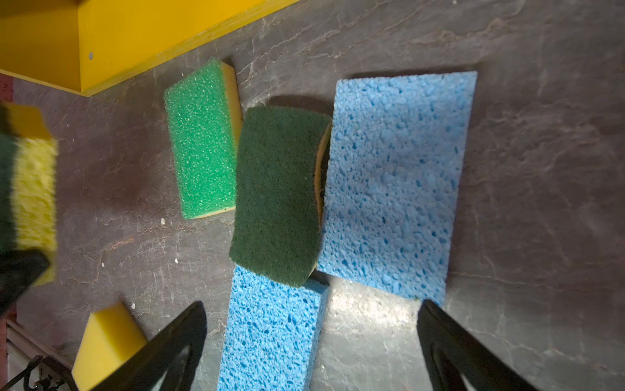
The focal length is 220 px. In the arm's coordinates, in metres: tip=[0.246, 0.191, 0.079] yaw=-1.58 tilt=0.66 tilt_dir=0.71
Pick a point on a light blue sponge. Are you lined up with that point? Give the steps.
Light blue sponge: pixel (270, 331)
Where the gripper would land if lowered vertically: (343, 274)
Gap right in the picture ≈ -0.056 m
Gap up in the picture ≈ -0.048 m
Picture right, in the arm's axes = (cos(yaw), sin(yaw)) = (cos(-1.58), sin(-1.58)) = (-0.009, -1.000)
Picture up, in the arm's axes = (-sin(yaw), cos(yaw)) = (1.000, -0.009)
Move = gap right × picture right + gap up × picture up = -0.056 × (-0.009, -1.000) + (-0.048) × (1.000, -0.009) = (-0.047, 0.056) m
Target = tip + move = (0.246, 0.191) + (-0.047, 0.056) = (0.199, 0.247) m
Length of the move = √((-0.047)² + 0.056²) = 0.073 m
Lined up (within 0.02 m)? 0.073 ≥ 0.02, so no
